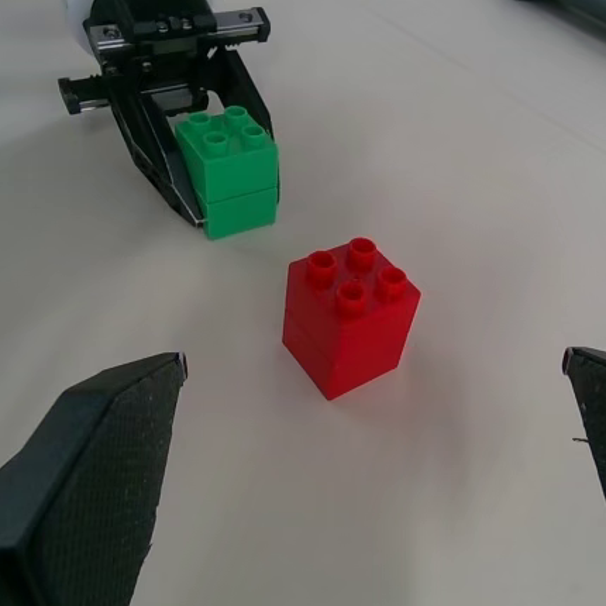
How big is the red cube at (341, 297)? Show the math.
Physical size ≈ 4.8 cm
Opposite edges: (318, 251), (379, 373)
Apparent size = √((379 - 318)² + (373 - 251)²) = 136 px
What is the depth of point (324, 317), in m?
0.170
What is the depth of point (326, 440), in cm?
17.8
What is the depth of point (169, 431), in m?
0.096
